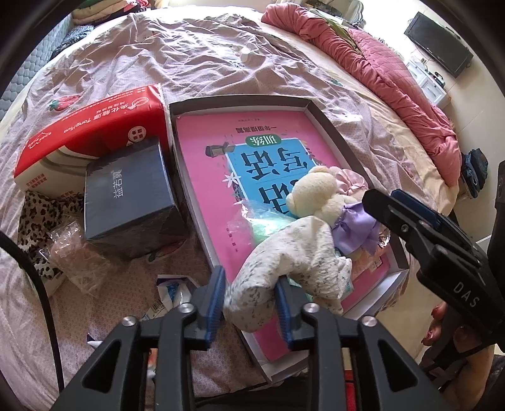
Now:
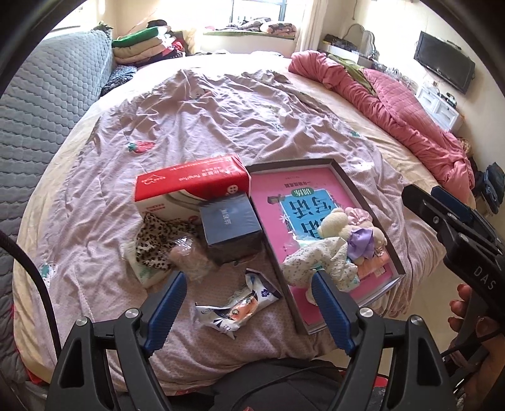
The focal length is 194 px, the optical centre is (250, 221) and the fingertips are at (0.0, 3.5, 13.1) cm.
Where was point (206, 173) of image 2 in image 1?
[100, 114]
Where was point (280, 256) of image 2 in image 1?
[221, 247]
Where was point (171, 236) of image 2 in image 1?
[62, 220]
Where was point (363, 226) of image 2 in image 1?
[359, 198]
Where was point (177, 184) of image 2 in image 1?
[59, 140]
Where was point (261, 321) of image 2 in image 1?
[195, 356]
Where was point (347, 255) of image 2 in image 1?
[336, 246]
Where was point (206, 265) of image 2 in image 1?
[101, 266]
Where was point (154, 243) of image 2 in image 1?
[38, 236]
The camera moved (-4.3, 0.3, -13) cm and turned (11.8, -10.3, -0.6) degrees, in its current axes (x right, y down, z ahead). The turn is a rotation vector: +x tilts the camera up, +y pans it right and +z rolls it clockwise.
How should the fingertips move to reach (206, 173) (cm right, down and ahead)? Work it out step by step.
In image 1: (100, 114)
Lens distortion: too large to triangulate
Depth ≈ 28.5 cm
Right of the camera ≈ -6.7 cm
Down from the camera ≈ -7.3 cm
From the fingertips = (right, down, depth) − fingertips = (-6.7, -7.3, 28.5) − (0.0, 3.5, 13.1) = (-6.7, -10.8, 15.4) cm
Between the fingers? no
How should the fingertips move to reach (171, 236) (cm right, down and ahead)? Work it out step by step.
In image 1: (62, 220)
Lens distortion: too large to triangulate
Depth ≈ 28.1 cm
Right of the camera ≈ -12.2 cm
Down from the camera ≈ 2.3 cm
From the fingertips = (right, down, depth) − fingertips = (-12.2, 2.3, 28.1) − (0.0, 3.5, 13.1) = (-12.2, -1.2, 15.0) cm
Between the fingers? no
